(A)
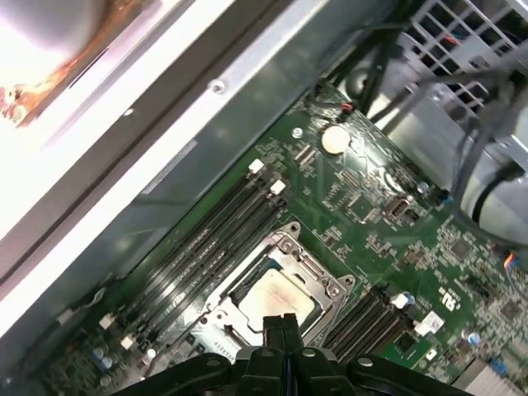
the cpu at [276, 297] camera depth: 23 cm
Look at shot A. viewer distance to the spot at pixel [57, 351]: 23 cm
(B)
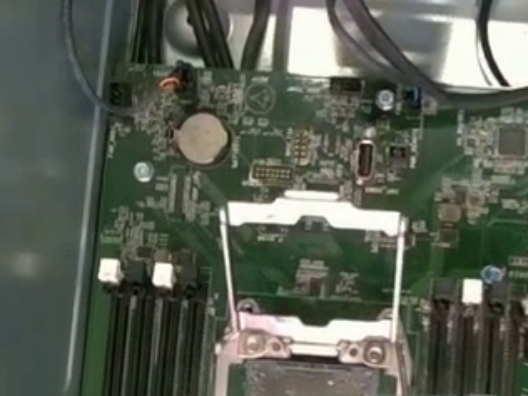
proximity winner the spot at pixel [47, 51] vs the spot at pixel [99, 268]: the spot at pixel [47, 51]
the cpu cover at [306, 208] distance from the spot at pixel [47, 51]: 11 cm
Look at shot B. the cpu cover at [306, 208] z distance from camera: 26 cm
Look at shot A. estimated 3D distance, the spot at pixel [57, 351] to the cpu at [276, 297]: 16 cm
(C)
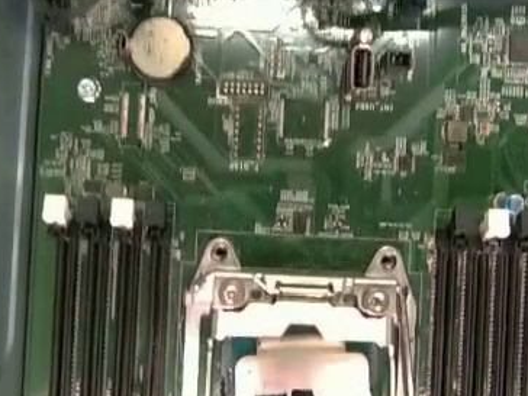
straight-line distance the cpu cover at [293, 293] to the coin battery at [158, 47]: 9 cm
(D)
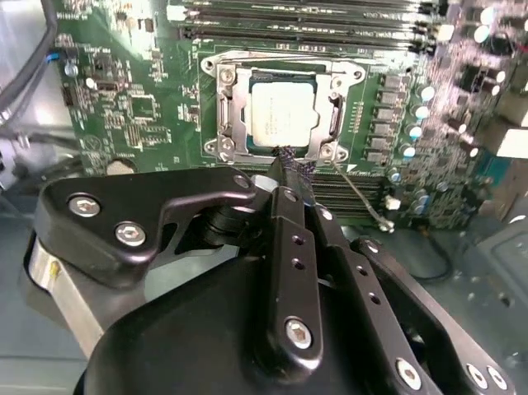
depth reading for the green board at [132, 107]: 22 cm
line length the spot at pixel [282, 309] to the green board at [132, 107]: 20 cm
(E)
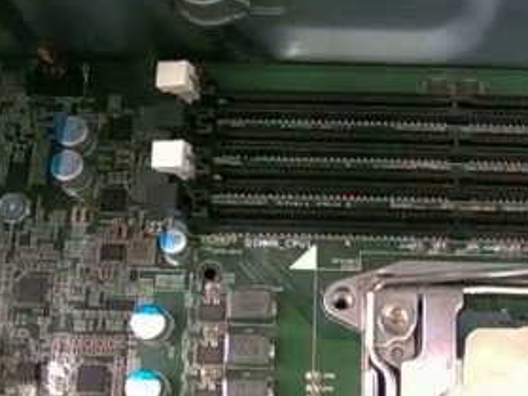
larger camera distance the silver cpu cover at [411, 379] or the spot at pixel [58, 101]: the spot at pixel [58, 101]
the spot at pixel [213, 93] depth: 19 cm
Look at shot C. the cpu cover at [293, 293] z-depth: 19 cm
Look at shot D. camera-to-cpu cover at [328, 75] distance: 20 cm
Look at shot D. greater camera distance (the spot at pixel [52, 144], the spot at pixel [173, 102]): the spot at pixel [52, 144]
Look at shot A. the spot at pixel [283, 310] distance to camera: 23 cm
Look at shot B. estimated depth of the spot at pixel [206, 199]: 27 cm
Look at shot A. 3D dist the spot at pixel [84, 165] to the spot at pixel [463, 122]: 27 cm
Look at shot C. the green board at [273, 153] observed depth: 19 cm
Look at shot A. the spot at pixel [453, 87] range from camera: 24 cm
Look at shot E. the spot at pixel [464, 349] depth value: 17 cm
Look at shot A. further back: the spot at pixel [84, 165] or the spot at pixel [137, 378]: the spot at pixel [137, 378]
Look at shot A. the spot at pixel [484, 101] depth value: 23 cm
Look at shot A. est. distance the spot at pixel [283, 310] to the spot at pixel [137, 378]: 12 cm
